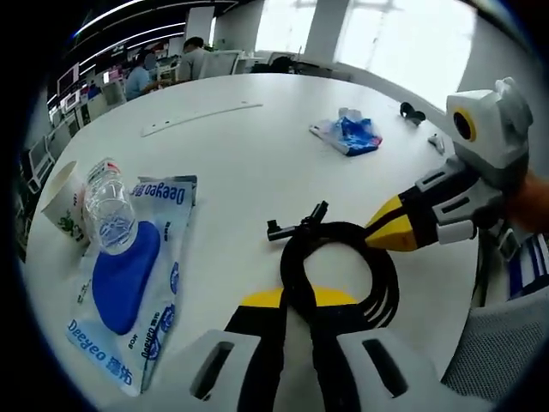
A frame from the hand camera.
Between the point at 289,352 and the point at 431,116, the lens is nearest to the point at 289,352.
The 3D distance between the point at 397,177 and the point at 200,263 comes to 32 centimeters.
As the crow flies, the point at 434,178 to the point at 289,352 is 19 centimeters.
Comparing the point at 316,77 with the point at 200,263, the nearer to the camera is the point at 200,263.
The point at 208,239 sits 15 centimeters from the camera.
Measured in 3D, the distance from the point at 316,77 to the point at 208,239 is 122 centimeters.
Behind the point at 434,178, at a greater camera distance, sits the point at 397,177, by 14 centimeters.
